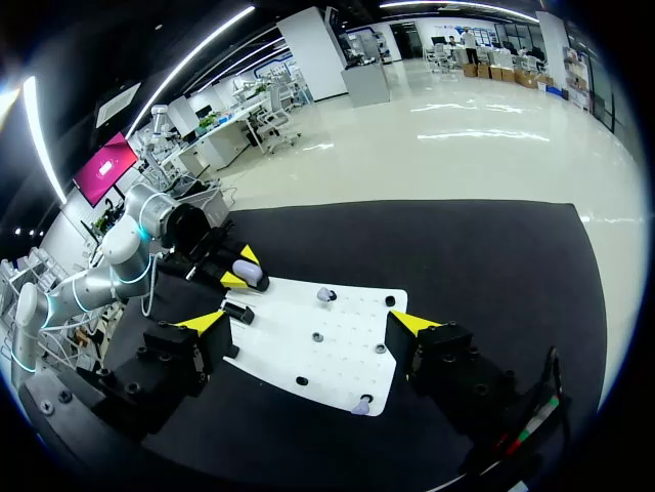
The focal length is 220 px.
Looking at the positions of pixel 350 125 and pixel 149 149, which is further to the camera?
pixel 350 125

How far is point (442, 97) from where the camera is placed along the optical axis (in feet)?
8.428

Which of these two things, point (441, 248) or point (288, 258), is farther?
point (288, 258)

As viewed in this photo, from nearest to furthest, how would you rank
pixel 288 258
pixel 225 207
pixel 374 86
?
pixel 288 258 < pixel 225 207 < pixel 374 86

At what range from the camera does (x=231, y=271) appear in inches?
13.01

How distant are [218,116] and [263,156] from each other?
2116mm

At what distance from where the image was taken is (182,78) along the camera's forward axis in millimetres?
3528

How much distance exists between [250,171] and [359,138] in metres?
1.607

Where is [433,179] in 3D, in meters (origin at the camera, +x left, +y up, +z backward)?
(-0.909, 0.458, -1.450)

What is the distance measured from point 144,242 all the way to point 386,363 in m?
0.466

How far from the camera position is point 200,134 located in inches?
137.27

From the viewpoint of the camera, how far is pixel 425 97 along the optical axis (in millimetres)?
2754

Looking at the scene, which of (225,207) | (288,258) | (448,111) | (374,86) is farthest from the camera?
(374,86)

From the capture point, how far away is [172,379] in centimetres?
5.1

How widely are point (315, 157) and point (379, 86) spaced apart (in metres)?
2.039

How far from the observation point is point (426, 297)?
239mm

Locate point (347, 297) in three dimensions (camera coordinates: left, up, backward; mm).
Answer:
(-43, -78, -281)

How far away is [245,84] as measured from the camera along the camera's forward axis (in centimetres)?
379.5

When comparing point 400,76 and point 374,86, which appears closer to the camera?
point 374,86

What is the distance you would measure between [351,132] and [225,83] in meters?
5.053

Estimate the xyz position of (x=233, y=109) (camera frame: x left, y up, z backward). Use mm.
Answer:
(1904, 3044, -4151)

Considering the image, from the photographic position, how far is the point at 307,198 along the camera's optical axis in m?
1.915

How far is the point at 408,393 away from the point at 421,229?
0.774 ft
